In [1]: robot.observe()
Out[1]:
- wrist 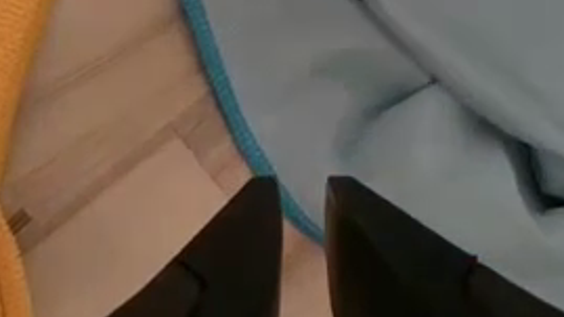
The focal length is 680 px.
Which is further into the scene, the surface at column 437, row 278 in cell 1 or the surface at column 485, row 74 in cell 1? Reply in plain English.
That's the surface at column 485, row 74 in cell 1.
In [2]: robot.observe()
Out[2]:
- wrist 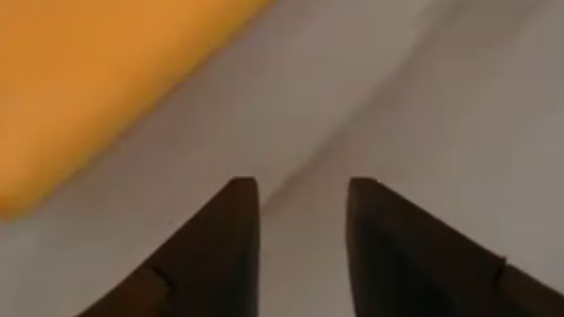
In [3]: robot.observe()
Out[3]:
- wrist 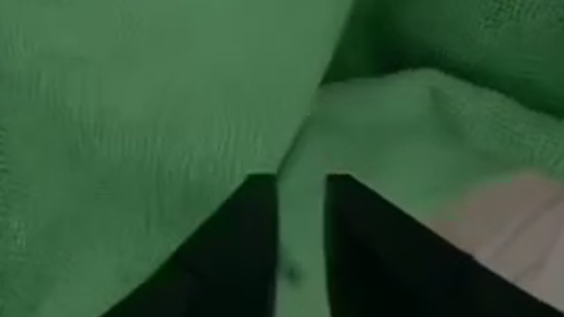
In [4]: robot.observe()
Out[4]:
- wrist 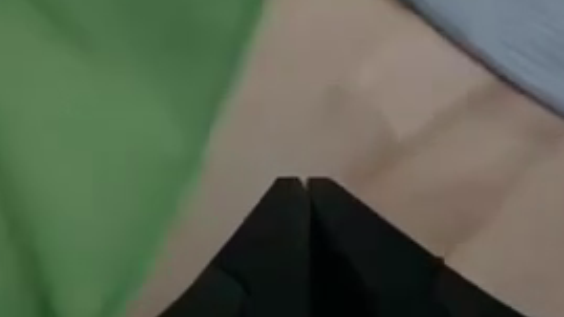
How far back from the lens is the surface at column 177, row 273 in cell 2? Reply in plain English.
It's about 0.073 m away.
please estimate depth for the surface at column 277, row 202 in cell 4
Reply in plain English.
0.095 m from the camera.
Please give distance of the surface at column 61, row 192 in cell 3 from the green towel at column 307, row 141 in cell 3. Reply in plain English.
It's about 0.065 m.
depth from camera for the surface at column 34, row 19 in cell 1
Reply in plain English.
About 0.197 m from the camera.
